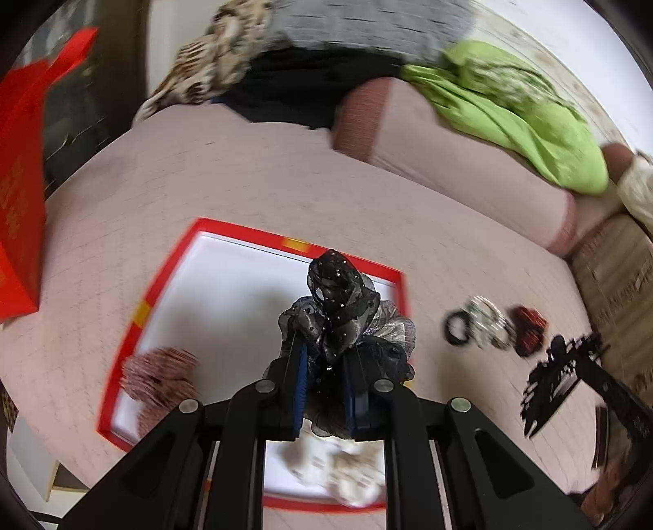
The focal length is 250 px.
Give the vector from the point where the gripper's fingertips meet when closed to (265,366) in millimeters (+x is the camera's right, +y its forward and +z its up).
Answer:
(-53, 81, -50)

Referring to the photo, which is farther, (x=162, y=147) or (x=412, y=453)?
(x=162, y=147)

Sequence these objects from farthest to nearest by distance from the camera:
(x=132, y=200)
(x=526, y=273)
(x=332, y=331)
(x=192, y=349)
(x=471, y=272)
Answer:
(x=526, y=273)
(x=471, y=272)
(x=132, y=200)
(x=192, y=349)
(x=332, y=331)

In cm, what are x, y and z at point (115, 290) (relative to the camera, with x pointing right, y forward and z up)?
(-24.1, 21.4, -2.0)

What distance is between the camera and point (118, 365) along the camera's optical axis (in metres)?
0.151

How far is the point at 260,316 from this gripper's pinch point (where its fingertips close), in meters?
0.127

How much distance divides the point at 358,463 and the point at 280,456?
0.064 metres

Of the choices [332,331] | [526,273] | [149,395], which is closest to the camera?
[332,331]

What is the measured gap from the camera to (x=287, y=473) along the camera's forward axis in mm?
157

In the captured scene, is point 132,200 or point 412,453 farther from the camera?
point 132,200

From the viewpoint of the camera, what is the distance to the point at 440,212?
1.514ft

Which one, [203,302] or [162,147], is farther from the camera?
[162,147]

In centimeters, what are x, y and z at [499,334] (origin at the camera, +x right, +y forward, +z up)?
(26.8, 31.0, -9.5)

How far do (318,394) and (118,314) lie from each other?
239 mm

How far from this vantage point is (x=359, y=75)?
0.455m

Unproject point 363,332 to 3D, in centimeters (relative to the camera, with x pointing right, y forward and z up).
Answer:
(1.7, 10.7, -2.6)

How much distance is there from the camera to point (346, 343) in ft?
0.333

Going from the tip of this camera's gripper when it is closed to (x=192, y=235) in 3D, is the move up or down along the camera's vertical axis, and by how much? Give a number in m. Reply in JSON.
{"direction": "up", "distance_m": 0.079}

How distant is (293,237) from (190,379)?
216mm

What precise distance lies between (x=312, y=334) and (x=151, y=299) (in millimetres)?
193

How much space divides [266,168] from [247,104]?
10.94 inches

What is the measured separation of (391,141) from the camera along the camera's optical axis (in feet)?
1.632

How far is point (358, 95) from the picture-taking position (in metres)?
0.475

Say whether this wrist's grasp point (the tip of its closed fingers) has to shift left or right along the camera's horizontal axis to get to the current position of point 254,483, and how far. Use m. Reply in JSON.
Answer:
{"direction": "left", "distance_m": 0.016}

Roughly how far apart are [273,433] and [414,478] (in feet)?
0.148

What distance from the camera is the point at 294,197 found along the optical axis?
378 millimetres

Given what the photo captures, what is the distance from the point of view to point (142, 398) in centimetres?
13.9
